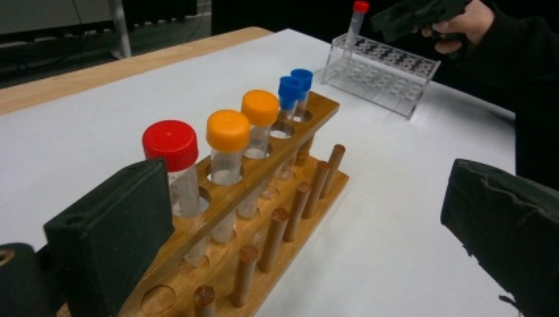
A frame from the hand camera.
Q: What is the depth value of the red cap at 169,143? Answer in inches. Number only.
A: 4.6
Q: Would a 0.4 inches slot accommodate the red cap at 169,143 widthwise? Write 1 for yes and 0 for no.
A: 0
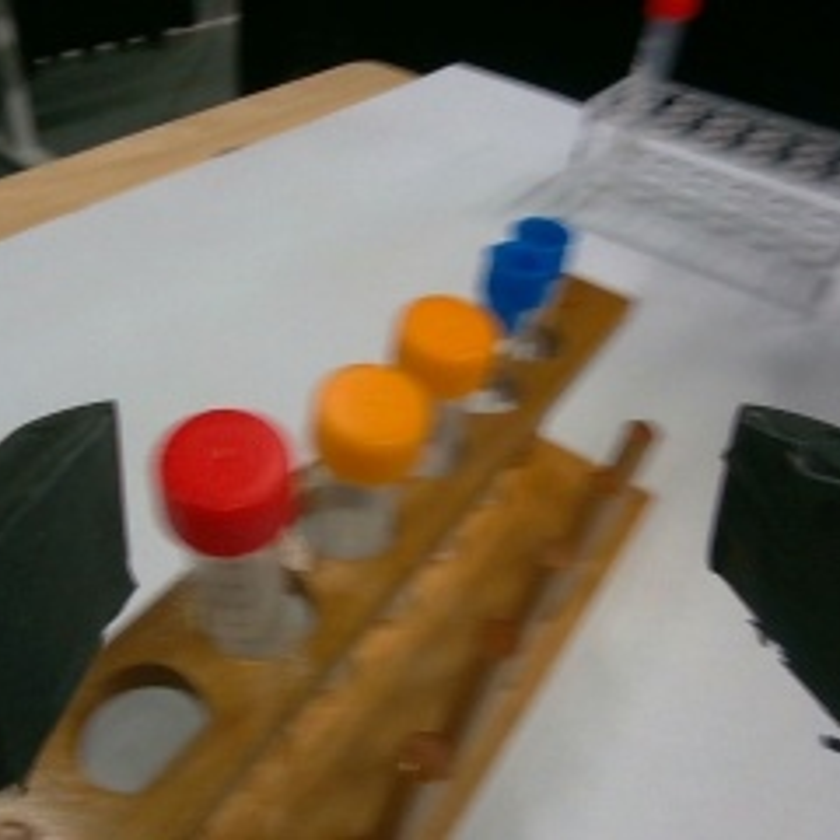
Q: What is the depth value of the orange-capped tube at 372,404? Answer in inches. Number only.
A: 5.2
